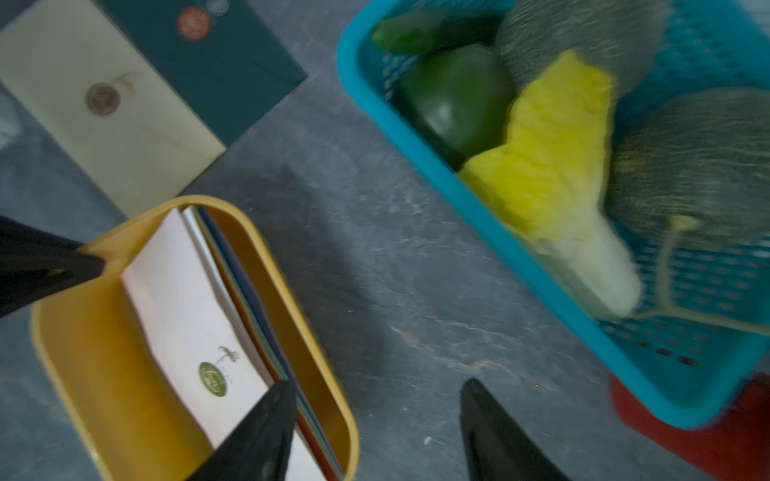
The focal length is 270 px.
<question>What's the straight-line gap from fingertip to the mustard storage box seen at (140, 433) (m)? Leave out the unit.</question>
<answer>0.228</answer>
